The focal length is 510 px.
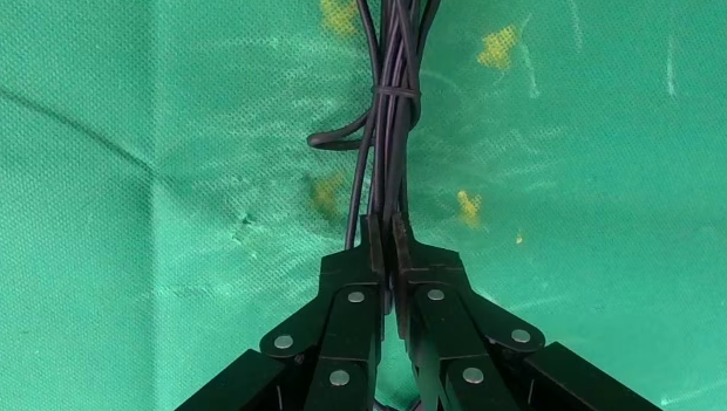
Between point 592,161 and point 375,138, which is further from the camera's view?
point 592,161

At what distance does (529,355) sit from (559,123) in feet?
0.400

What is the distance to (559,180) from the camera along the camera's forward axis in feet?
0.664

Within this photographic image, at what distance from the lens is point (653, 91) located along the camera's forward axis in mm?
199

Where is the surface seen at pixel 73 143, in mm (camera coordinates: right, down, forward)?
(-91, -20, 159)

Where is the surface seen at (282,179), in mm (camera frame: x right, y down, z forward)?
(-28, -9, 178)

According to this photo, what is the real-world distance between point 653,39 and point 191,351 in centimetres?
20.9

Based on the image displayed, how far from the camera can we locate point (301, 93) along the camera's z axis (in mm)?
170

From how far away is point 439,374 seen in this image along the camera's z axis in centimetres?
9.4

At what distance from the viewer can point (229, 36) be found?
0.160m

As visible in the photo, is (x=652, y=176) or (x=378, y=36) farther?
(x=652, y=176)

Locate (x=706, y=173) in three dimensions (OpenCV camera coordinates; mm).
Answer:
(144, -13, 217)

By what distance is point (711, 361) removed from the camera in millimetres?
255

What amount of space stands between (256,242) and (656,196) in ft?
0.541

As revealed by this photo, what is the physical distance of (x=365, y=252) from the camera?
14.1cm

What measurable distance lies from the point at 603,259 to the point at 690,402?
0.112m

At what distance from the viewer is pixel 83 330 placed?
17.9 centimetres

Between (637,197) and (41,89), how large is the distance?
0.726 ft

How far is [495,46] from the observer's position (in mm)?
180

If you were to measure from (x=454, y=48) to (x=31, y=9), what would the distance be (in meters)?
0.130
